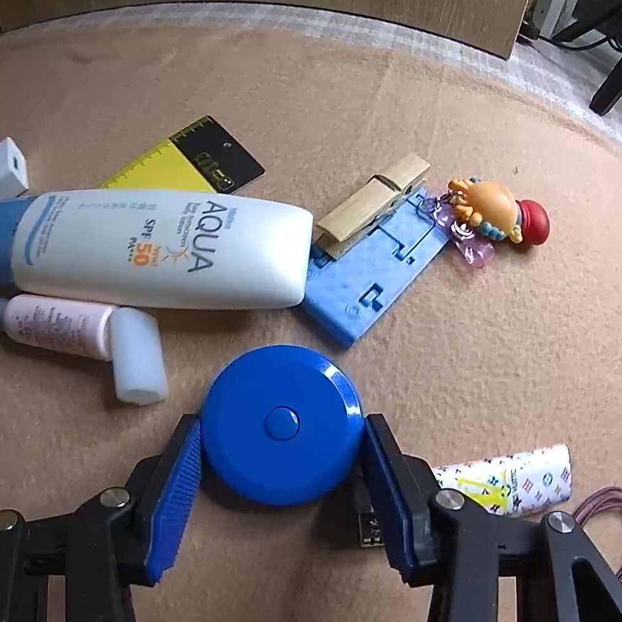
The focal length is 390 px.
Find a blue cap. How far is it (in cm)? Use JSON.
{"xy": [280, 416], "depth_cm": 11.2}
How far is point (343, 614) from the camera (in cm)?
10.4
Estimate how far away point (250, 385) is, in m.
0.116
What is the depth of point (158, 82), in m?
0.196
